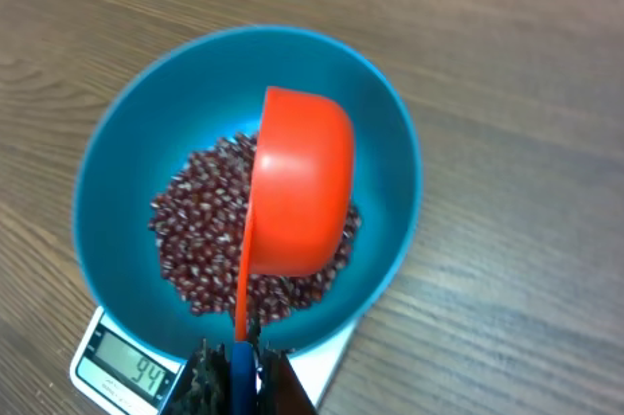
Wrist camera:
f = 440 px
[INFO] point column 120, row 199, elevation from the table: 76 mm.
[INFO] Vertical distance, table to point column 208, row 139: 50 mm.
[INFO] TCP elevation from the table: 184 mm.
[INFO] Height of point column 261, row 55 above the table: 92 mm.
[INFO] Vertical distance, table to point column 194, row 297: 54 mm.
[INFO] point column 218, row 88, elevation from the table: 76 mm.
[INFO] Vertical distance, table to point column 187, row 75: 92 mm.
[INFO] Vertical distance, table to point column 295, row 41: 102 mm.
